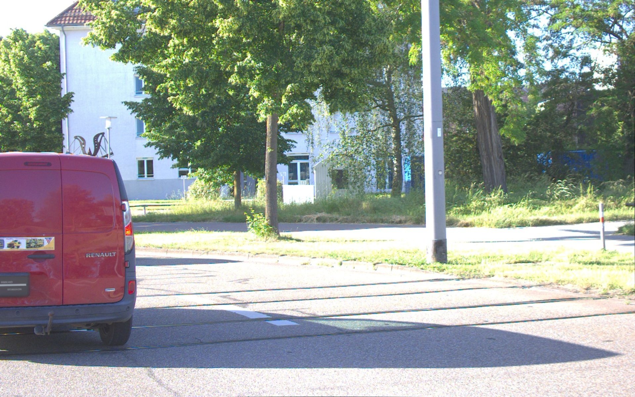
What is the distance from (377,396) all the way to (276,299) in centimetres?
634

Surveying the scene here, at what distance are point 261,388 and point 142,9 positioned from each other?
19.8m

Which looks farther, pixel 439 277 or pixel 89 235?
pixel 439 277

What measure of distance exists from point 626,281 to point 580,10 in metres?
23.3

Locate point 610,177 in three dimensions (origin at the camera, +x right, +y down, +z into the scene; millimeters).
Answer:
(10145, -565, 39037)

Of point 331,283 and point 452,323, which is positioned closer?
point 452,323

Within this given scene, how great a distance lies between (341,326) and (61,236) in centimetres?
344

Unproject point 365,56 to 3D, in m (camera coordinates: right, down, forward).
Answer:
(1.05, -2.88, 23.73)

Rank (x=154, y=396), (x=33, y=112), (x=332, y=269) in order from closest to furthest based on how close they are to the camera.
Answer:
1. (x=154, y=396)
2. (x=332, y=269)
3. (x=33, y=112)

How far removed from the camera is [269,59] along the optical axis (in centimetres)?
2346

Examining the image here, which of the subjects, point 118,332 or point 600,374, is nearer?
point 600,374

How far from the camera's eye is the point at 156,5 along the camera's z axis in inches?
903

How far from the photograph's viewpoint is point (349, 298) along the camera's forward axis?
14.5 m

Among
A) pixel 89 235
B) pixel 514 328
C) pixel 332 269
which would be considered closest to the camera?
pixel 89 235

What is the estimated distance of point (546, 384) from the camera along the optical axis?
8300mm

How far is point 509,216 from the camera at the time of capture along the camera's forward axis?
29.2 meters

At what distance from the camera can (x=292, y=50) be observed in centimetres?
2368

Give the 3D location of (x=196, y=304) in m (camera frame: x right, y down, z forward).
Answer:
(-1.47, 1.35, 13.94)

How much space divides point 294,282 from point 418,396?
29.0 ft

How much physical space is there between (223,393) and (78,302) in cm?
184

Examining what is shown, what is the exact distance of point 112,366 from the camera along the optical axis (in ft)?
30.5

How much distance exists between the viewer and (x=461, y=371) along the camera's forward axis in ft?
29.0

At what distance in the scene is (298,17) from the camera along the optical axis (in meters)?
22.8
